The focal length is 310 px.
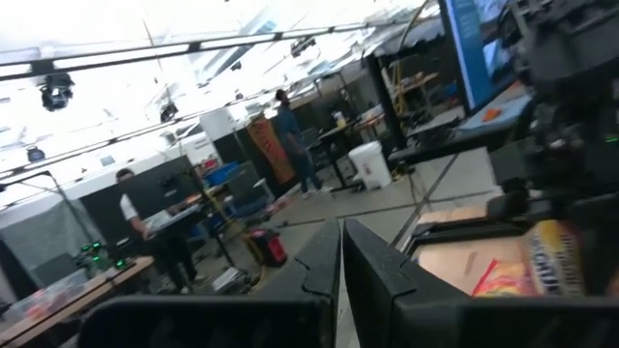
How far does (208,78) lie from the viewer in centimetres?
489.1

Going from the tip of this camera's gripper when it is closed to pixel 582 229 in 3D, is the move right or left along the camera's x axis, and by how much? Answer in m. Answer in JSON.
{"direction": "right", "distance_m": 0.222}

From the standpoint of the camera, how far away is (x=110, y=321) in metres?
0.036

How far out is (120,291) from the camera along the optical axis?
2354mm

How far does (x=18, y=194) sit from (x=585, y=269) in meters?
4.603

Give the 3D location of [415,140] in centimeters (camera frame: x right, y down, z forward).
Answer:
(41.8, -14.8, 127.0)

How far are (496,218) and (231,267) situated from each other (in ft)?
10.998

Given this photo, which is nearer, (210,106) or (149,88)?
(149,88)

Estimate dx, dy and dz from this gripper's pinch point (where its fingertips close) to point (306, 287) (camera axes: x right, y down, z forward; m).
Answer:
(-0.011, 0.002, -0.049)

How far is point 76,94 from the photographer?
3816 millimetres

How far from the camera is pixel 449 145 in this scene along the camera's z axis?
3.566 feet

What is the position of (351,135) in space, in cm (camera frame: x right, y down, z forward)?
(59.9, -63.0, 480.0)

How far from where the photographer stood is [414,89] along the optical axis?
5256 millimetres

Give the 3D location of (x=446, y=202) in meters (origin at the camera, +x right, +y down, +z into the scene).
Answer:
(1.250, 0.238, 2.916)

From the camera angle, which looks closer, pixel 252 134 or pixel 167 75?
pixel 167 75

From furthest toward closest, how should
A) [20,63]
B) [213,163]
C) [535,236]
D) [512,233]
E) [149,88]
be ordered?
1. [213,163]
2. [149,88]
3. [20,63]
4. [512,233]
5. [535,236]

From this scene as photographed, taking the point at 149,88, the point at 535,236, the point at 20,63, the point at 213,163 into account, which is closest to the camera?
the point at 535,236

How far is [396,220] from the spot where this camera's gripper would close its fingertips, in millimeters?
3125

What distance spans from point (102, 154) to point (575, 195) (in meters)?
4.803

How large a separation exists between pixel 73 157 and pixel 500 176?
15.597 ft

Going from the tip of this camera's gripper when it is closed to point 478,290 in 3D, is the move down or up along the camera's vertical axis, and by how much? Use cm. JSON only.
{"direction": "down", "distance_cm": 16.8}

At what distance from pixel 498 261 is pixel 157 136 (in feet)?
15.350

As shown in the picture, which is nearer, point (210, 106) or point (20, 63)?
point (20, 63)

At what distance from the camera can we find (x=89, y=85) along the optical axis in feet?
12.722

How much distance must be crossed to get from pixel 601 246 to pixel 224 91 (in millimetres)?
5299

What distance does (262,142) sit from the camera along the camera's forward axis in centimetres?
527.2

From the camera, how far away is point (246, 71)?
5.206 metres
